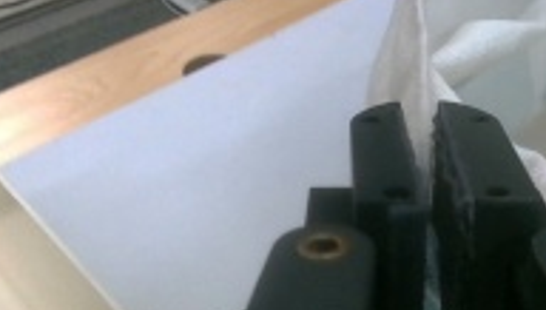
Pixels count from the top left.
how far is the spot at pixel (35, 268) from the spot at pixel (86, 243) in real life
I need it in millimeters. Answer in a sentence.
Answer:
The spot at pixel (35, 268) lies at a distance from the spot at pixel (86, 243) of about 126 millimeters.
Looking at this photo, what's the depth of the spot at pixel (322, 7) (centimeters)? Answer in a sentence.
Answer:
In camera coordinates, the spot at pixel (322, 7) has a depth of 62.8 centimeters.
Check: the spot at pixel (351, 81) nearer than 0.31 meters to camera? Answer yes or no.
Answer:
No.
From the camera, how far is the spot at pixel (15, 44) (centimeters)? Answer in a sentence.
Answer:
In this image, the depth of the spot at pixel (15, 44) is roughly 171.5 centimeters.
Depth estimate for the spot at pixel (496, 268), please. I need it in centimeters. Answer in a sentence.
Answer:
The distance between the lens and the spot at pixel (496, 268) is 8.2 centimeters.
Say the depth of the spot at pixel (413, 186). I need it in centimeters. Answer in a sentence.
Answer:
The distance between the lens and the spot at pixel (413, 186) is 9.0 centimeters.
